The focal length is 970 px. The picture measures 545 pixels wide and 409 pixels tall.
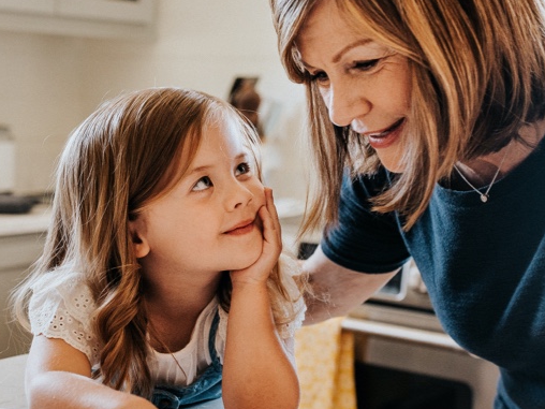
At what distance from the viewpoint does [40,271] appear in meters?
1.32

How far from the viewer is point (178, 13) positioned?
11.3ft

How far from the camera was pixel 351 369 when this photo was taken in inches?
93.2

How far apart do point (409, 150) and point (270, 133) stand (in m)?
2.13

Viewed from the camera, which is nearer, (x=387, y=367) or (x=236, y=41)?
(x=387, y=367)

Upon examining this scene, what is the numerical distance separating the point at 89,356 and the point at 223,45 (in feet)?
7.76

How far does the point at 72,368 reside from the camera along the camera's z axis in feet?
3.50

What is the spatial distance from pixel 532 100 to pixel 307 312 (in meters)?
0.48

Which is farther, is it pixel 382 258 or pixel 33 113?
pixel 33 113

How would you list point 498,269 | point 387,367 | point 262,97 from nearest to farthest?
point 498,269 → point 387,367 → point 262,97

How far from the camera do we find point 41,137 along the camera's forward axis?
11.7 feet

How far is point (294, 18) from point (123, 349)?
43cm

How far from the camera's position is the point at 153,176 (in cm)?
121

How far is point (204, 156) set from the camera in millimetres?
1222

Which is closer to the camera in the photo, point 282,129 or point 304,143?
point 304,143

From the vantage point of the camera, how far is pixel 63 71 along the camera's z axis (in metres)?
3.66

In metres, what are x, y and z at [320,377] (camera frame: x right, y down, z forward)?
(0.11, 0.42, 2.34)

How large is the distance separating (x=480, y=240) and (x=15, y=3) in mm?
2137

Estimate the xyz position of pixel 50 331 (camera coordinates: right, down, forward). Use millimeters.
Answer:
(-254, 145, 1097)

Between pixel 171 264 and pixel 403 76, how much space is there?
16.3 inches

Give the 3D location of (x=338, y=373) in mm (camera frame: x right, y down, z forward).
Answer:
(161, 412, 2369)

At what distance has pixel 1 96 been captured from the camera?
3407 mm

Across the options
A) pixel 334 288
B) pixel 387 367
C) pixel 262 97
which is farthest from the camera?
pixel 262 97
